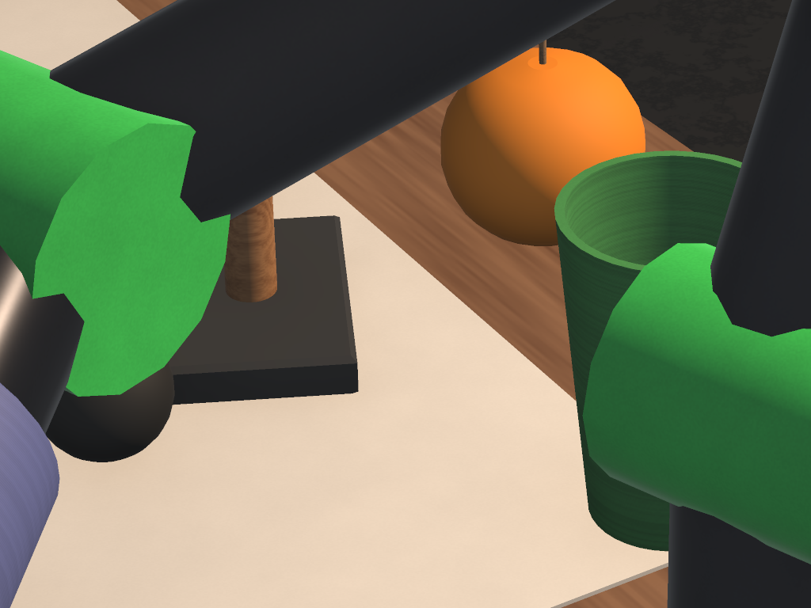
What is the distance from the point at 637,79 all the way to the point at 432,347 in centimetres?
175.4

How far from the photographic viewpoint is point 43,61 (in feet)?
4.21

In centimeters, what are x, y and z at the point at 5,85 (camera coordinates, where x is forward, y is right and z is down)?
(74.6, -9.0, -4.9)

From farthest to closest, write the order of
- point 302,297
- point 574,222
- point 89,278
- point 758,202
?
point 302,297 → point 574,222 → point 758,202 → point 89,278

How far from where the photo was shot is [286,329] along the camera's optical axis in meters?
1.09

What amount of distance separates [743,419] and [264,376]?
294mm

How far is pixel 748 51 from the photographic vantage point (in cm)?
287.4

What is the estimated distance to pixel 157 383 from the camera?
3.391ft

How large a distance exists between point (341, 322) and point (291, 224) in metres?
0.07

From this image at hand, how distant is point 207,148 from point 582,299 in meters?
0.24

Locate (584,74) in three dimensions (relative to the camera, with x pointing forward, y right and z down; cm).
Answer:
(113.4, 6.1, -7.9)

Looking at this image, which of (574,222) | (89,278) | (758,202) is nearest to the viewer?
(89,278)

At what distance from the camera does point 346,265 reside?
115.1 cm

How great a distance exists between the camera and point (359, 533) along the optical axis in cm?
101.8

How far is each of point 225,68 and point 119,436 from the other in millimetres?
303

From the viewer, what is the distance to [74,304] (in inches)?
28.75

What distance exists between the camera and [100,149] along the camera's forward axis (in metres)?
0.72

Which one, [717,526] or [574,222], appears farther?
[574,222]

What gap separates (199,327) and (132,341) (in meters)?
0.34

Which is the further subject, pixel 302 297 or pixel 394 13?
pixel 302 297

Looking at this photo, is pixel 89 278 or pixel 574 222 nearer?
pixel 89 278

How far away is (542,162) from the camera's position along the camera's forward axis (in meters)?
1.12

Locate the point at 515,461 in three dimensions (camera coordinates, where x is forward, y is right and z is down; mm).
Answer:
(1048, 35, 50)
